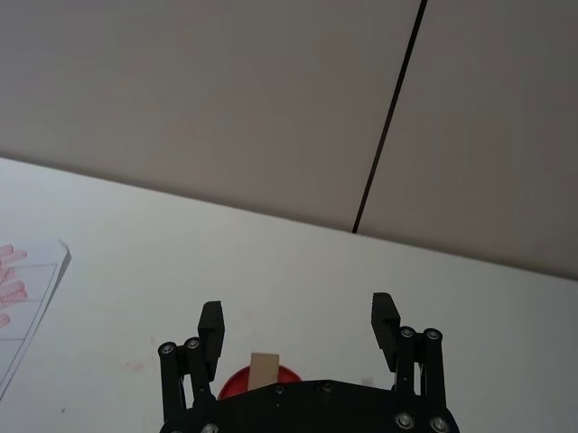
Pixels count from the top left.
farther target (pixel (347, 181), pixel (492, 105))	pixel (347, 181)
depth of pixel (263, 142)	32.8 centimeters
pixel (349, 298) z distance from camera	31.1 centimeters
pixel (515, 234) observed depth	32.8 centimeters
Distance (pixel (492, 105), pixel (347, 181))	13.0 centimeters
3D distance between pixel (515, 234) and pixel (283, 288)	22.1 centimeters
